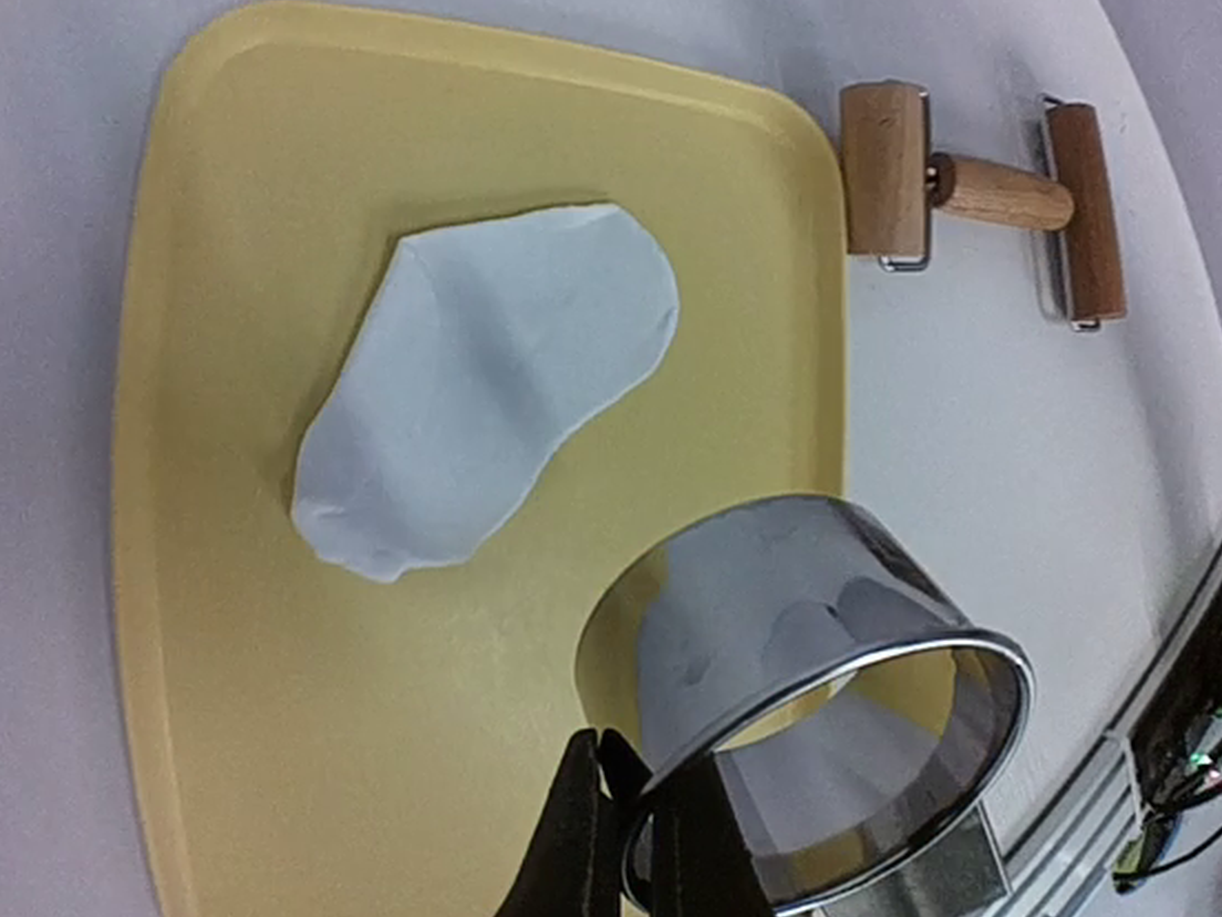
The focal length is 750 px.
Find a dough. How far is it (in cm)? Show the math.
Position in the image: (494, 379)
Edge pixels: (379, 291), (549, 459)
Apparent size = √((549 - 379)² + (459 - 291)²) = 239 px
True size ≈ 6.9 cm
Depth = focal length · true size / apparent size = 750 · 6.9 / 239 = 21.7 cm
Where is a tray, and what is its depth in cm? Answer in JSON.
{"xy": [240, 745], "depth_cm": 17.7}
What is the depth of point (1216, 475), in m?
0.401
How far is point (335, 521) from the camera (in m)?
0.191
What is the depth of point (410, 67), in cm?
21.0
